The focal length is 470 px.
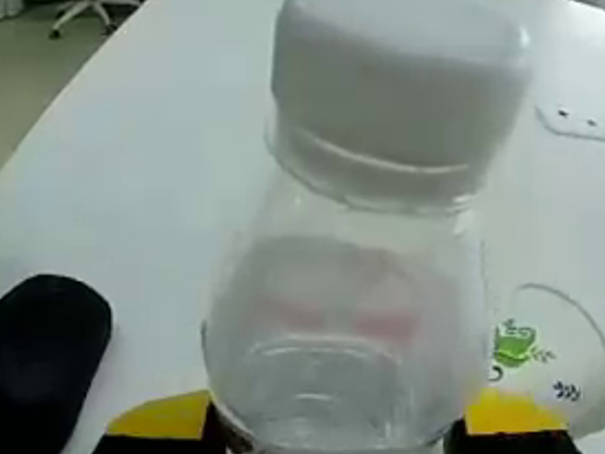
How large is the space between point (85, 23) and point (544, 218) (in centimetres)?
283.9

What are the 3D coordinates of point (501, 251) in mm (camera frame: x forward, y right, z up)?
(268, 122, -16)

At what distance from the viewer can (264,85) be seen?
1.293 feet

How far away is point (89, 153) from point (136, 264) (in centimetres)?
11.6

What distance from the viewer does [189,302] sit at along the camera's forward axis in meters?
0.231

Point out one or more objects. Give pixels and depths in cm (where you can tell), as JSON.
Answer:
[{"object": "paper cup", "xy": [548, 353]}, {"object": "white table", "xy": [200, 94], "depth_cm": 37.9}, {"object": "black mouse", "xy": [29, 370], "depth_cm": 16.8}, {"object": "clear plastic bottle", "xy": [340, 304]}]

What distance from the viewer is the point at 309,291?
6.2cm

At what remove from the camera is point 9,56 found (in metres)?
2.076

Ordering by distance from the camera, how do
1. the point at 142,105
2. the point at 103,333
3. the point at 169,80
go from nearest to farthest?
the point at 103,333 → the point at 142,105 → the point at 169,80

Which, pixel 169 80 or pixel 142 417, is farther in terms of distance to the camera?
pixel 169 80

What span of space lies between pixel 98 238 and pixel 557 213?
0.302m

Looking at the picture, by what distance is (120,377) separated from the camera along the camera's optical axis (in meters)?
0.196

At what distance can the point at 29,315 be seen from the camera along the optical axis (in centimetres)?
18.3

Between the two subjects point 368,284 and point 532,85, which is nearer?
point 368,284

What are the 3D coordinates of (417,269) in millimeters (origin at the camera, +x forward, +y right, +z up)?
(60, 15, -6)

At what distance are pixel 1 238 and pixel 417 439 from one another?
0.882ft

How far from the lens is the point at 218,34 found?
474mm

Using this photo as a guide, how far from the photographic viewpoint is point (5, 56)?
2.070m
